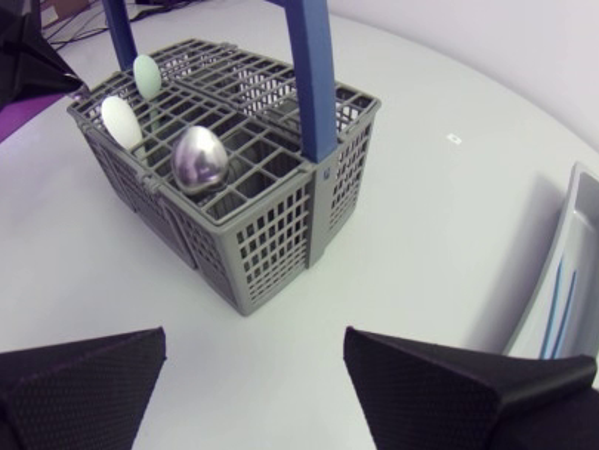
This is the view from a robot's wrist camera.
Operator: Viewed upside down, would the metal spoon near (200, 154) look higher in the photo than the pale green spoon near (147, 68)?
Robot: Yes
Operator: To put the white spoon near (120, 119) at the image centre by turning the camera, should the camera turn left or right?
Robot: Left
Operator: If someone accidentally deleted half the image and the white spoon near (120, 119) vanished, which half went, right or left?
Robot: Left
